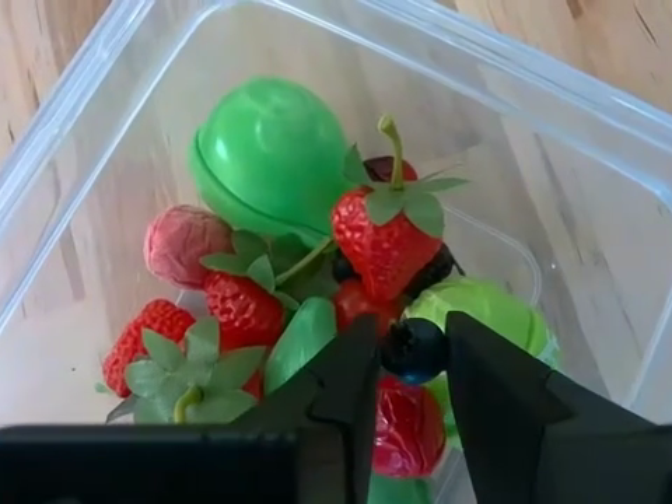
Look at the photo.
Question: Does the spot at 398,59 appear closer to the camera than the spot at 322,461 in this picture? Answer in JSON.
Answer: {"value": false}

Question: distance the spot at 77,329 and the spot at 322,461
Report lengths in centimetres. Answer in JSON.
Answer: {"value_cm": 17.4}

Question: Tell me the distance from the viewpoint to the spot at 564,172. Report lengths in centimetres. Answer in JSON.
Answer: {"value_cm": 16.8}

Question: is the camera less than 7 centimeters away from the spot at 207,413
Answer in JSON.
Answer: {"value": false}

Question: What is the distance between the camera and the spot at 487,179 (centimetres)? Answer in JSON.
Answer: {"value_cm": 17.1}

